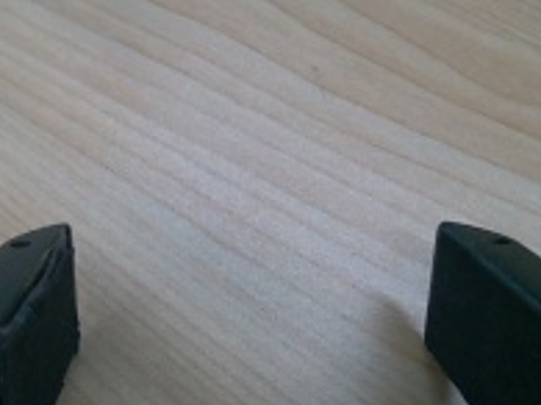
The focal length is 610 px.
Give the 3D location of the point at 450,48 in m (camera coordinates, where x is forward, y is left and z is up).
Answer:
(0.147, -0.042, 0.036)

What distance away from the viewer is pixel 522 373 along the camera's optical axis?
0.074 m

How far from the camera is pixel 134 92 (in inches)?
5.14

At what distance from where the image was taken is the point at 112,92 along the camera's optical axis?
130 millimetres

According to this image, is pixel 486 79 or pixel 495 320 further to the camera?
pixel 486 79

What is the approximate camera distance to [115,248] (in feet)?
0.369

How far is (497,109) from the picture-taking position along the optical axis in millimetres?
140

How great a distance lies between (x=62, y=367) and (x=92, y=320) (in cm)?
2.4

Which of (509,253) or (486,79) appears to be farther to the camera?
(486,79)

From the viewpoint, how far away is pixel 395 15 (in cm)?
15.0

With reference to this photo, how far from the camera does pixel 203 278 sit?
0.366 feet

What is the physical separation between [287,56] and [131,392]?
8.2 centimetres

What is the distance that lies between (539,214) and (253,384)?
0.223ft

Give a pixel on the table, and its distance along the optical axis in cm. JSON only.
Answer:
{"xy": [339, 98], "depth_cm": 13.6}

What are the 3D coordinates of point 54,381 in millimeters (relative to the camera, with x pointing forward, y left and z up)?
(75, 28, -23)

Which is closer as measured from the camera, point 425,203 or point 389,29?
point 425,203

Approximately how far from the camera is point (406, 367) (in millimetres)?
109

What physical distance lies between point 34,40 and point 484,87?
10.3 cm
